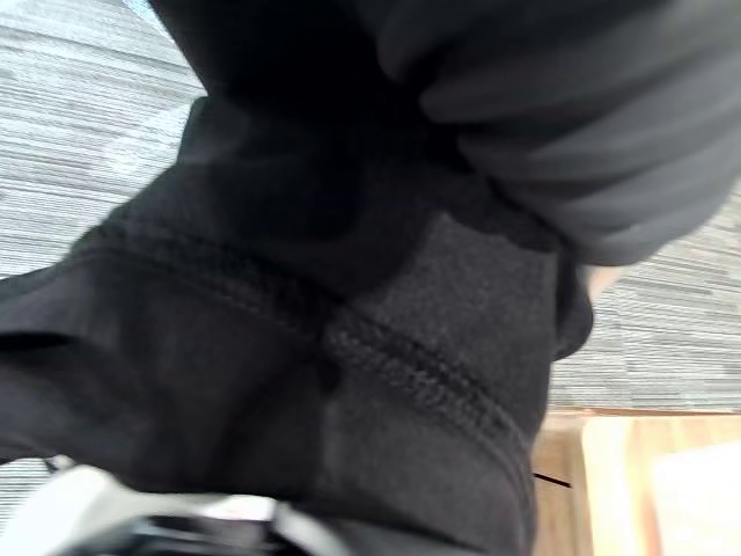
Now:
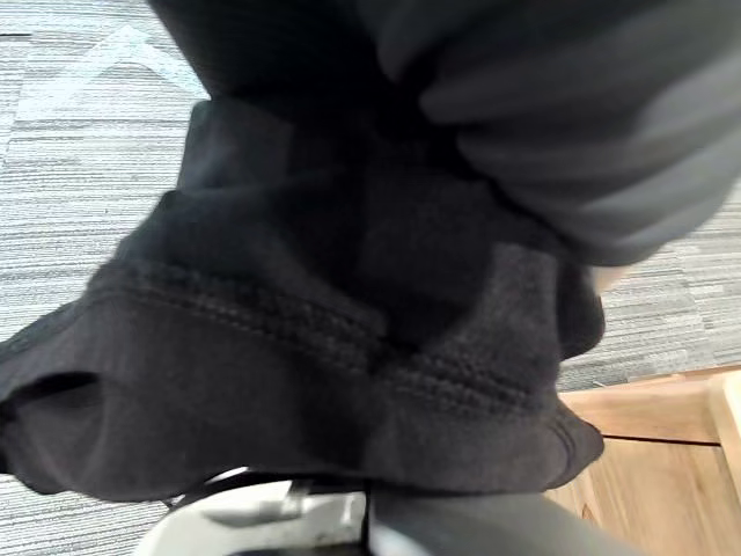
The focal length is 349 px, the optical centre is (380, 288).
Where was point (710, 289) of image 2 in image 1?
[639, 334]
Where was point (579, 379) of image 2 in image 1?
hidden
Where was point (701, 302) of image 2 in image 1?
[628, 345]
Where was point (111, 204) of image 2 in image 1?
[39, 128]
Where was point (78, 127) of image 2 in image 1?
[19, 39]
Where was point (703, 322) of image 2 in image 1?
[626, 364]
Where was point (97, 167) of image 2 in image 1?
[32, 85]
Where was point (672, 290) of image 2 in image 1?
[604, 329]
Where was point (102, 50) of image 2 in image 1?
out of view
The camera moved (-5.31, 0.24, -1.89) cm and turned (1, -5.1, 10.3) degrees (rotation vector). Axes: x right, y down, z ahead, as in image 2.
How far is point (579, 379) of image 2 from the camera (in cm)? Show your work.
Same point in image 1: hidden, so can't triangulate
Depth by eye ~ 68.1 cm
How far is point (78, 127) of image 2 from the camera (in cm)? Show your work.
Same point in image 1: (19, 39)
Lens distortion: too large to triangulate
Depth by eye ~ 63.5 cm
